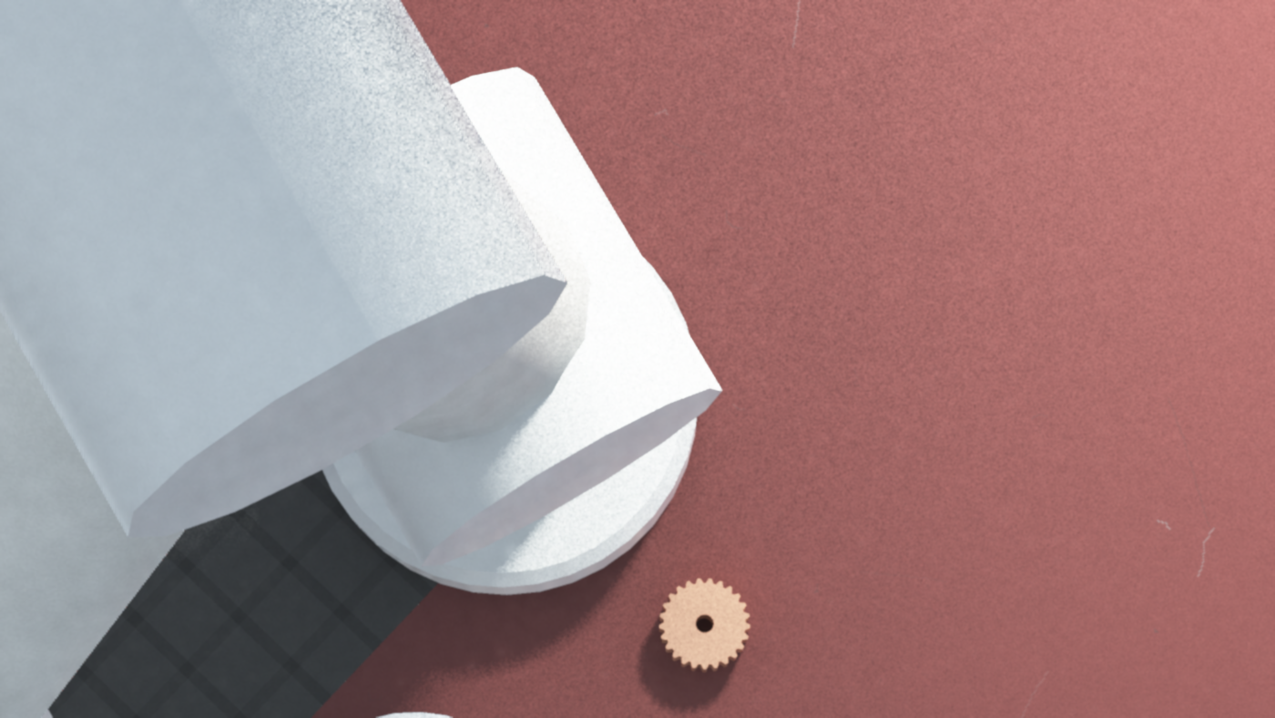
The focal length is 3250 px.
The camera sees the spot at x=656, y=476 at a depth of 0.99 meters.
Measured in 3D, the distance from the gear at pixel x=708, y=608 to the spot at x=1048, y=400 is 0.13 meters.
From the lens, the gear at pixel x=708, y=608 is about 1.00 meters away.
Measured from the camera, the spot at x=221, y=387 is 0.55 meters away.
